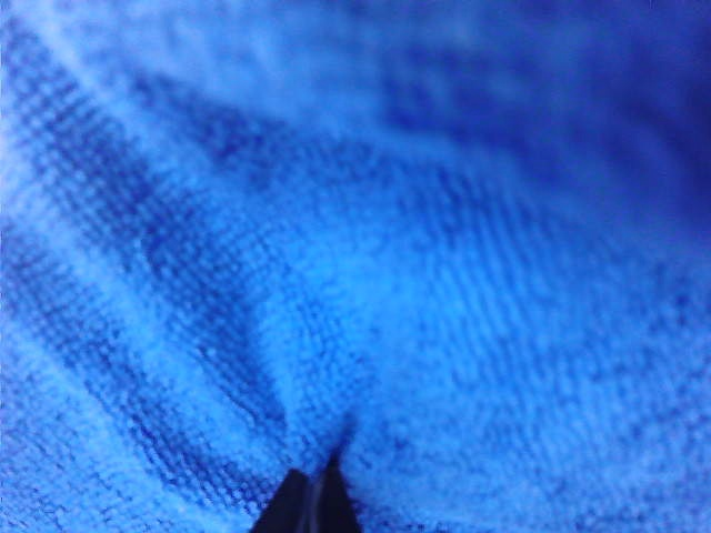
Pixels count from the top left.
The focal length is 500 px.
Operator: What's the distance from my viewpoint to the rag at (x=389, y=245)?
Robot: Looks like 3.5 inches.
Operator: Estimate the distance that separates pixel (x=130, y=333) and the rag at (x=389, y=245).
Robot: Straight line: 2.1 inches.
Operator: Tell me how far it is between pixel (x=361, y=500) and pixel (x=319, y=335).
Robot: They're about 1.5 inches apart.
